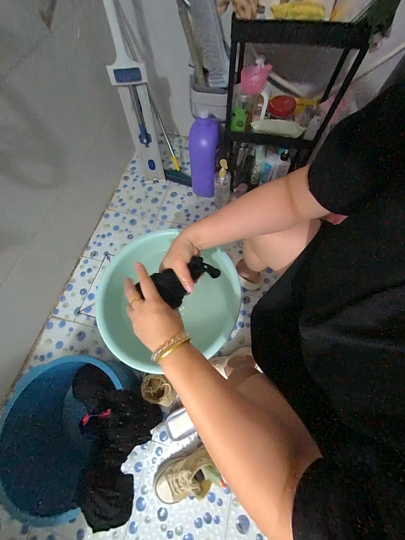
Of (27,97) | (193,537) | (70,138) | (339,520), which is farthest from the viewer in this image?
(70,138)

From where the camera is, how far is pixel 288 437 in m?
0.219

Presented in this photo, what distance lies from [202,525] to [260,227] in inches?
35.65

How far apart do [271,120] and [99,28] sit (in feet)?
2.136

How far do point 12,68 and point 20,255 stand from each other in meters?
0.671

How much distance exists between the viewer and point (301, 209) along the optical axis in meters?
0.286

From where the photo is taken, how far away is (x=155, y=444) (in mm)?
631

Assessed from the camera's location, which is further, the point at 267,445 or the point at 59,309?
the point at 59,309

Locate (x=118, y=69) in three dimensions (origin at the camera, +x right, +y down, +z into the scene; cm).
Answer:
(-33.3, -79.0, 70.9)

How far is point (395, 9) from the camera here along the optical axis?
39.9 centimetres

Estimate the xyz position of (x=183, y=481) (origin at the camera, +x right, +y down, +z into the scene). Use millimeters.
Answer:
(-60, 648, 551)

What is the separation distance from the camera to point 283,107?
2.378 ft

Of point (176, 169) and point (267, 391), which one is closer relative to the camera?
point (267, 391)

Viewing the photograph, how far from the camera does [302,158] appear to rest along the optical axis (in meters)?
0.819

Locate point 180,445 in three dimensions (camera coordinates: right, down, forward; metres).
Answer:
(-0.076, 0.606, 0.618)

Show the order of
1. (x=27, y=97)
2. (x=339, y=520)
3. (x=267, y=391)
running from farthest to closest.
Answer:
(x=27, y=97) > (x=267, y=391) > (x=339, y=520)

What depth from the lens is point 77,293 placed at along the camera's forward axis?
2.761 ft

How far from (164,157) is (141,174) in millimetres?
256

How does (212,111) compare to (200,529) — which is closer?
(200,529)

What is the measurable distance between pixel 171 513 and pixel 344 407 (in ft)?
2.372

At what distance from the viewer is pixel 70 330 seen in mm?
781

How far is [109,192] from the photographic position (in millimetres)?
1009

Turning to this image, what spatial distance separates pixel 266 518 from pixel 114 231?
1.035 meters
